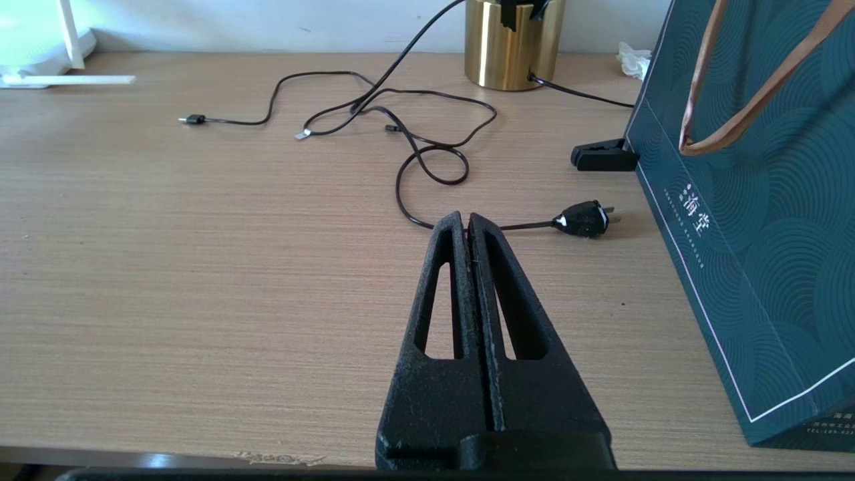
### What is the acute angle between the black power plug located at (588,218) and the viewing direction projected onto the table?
79 deg

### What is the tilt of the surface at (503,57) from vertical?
1 deg

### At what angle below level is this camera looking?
48 deg

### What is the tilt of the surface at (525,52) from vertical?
2 deg

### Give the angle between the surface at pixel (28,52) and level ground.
5 deg

